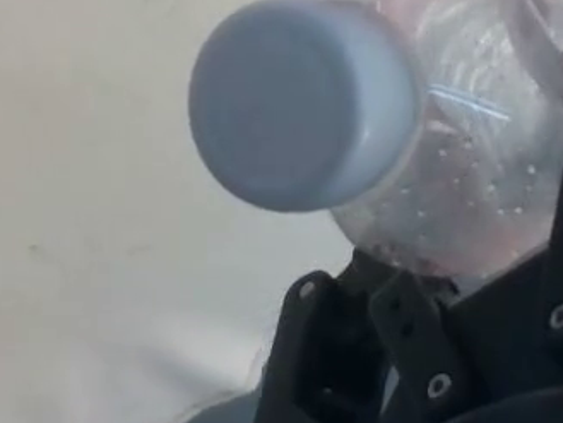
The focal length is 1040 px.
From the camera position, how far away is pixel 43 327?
60.6 cm

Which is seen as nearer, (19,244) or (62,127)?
(62,127)

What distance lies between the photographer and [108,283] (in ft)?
1.98

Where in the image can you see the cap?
(305, 105)

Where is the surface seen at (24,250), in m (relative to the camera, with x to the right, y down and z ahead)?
(-0.125, 0.020, 0.527)

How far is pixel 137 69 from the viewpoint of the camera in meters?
0.46

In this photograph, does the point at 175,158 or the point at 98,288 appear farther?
the point at 98,288

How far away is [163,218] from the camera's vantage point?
57.5cm

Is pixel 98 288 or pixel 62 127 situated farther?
pixel 98 288

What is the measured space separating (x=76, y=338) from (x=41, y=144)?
0.20 metres

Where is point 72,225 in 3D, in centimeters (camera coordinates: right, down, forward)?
(-10.3, 0.7, 53.2)

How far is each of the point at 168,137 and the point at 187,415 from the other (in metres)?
0.41

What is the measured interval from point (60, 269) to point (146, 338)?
146mm

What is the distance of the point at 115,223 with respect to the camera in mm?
552

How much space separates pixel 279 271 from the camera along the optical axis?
725 mm

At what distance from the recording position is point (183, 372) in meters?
0.78

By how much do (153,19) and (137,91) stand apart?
0.146ft

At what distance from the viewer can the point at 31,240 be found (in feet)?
1.72
